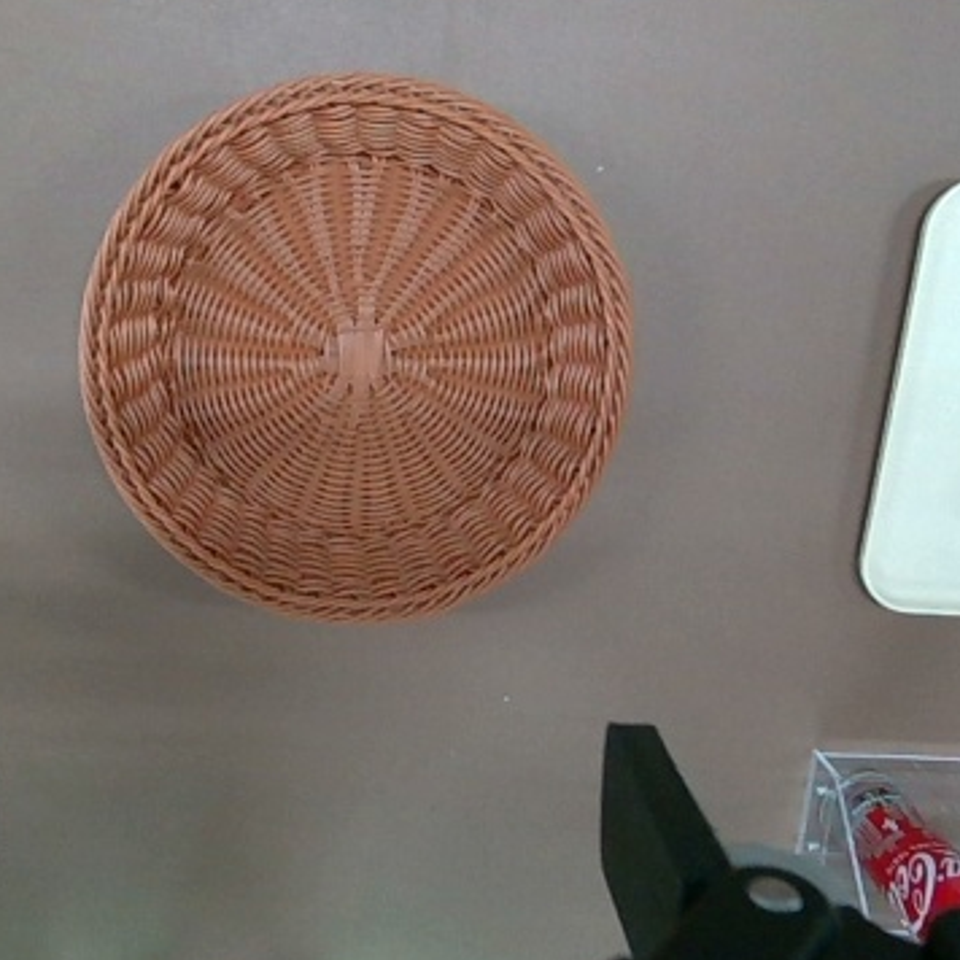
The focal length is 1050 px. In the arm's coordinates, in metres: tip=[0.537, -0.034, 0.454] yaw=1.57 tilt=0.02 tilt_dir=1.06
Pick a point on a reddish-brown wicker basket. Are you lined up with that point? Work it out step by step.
Reddish-brown wicker basket: pixel (354, 343)
Going straight down, the gripper lands at: (340, 360)
Offset right in the image ~ 0.008 m
Offset up in the image ~ 0.010 m
Image right, in the arm's axes = (cos(yaw), sin(yaw)) = (cos(1.57), sin(1.57)) = (0.001, 1.000)
Image up, in the arm's axes = (-sin(yaw), cos(yaw)) = (-1.000, 0.001)
Move = offset right * image right + offset up * image up = 0.008 * (0.001, 1.000) + 0.010 * (-1.000, 0.001) = (-0.010, 0.008) m
Goal = tip + move = (0.537, -0.034) + (-0.010, 0.008) = (0.527, -0.026) m
Length of the move = sqrt((-0.010)**2 + 0.008**2) = 0.013 m
Lined up (within 0.02 m)? 0.013 < 0.02, so yes
